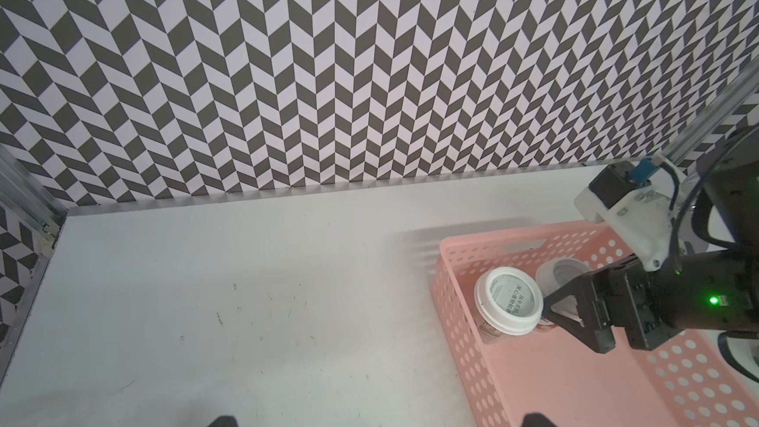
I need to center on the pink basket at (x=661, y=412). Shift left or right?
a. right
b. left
a
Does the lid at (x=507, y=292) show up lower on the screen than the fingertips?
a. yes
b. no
b
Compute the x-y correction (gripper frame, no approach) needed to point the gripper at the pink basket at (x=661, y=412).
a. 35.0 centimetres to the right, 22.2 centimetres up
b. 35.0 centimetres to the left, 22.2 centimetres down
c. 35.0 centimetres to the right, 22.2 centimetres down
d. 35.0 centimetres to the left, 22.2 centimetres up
c
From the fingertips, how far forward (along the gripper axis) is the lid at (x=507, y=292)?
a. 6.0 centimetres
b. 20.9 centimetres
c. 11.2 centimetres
b
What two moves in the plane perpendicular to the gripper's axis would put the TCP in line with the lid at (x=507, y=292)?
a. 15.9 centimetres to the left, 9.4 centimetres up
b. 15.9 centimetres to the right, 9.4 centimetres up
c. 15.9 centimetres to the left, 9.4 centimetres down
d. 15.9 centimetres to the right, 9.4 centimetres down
d
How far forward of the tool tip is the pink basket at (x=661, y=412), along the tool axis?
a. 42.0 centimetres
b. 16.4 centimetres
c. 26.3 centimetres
b
